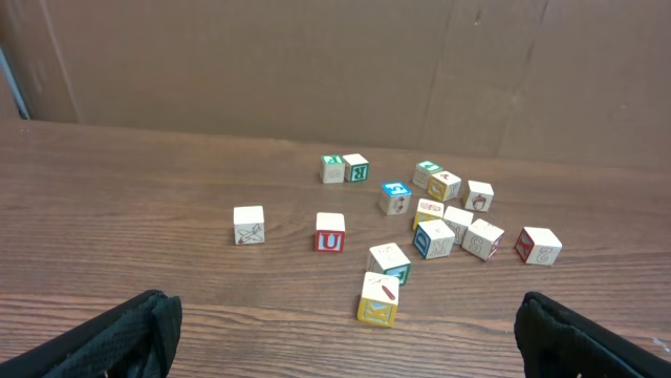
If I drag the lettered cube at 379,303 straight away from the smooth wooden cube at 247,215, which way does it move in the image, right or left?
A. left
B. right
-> B
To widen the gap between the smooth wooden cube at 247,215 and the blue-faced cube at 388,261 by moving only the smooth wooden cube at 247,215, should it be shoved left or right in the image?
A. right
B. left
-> B
